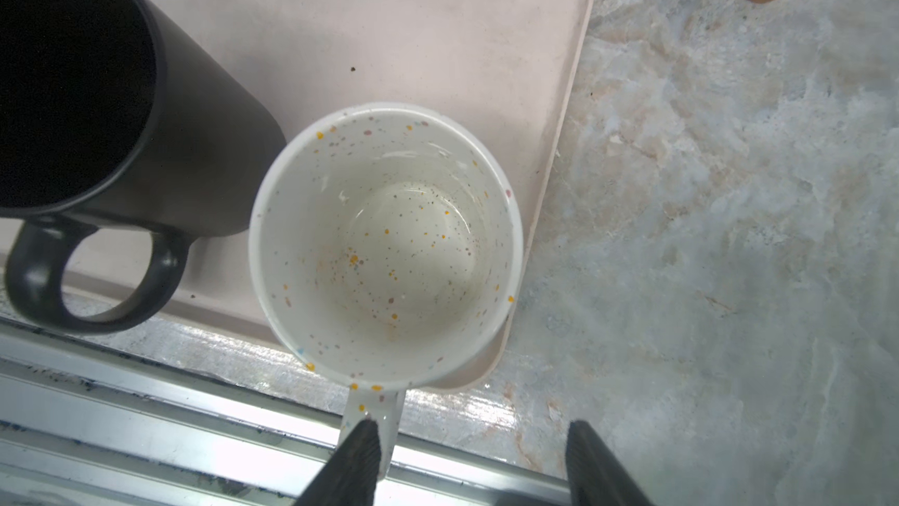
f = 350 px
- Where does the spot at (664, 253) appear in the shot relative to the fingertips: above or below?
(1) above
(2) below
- (1) above
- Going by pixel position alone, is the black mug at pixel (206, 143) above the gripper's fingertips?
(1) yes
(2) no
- (1) yes
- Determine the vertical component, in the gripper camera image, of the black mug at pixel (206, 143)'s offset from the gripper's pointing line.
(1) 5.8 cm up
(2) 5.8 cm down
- (1) 5.8 cm up
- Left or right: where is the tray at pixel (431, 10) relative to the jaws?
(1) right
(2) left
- (2) left
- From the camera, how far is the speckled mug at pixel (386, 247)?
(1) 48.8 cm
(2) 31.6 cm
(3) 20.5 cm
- (3) 20.5 cm
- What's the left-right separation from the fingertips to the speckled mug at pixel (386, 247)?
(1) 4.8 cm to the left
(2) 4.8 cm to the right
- (1) 4.8 cm to the left
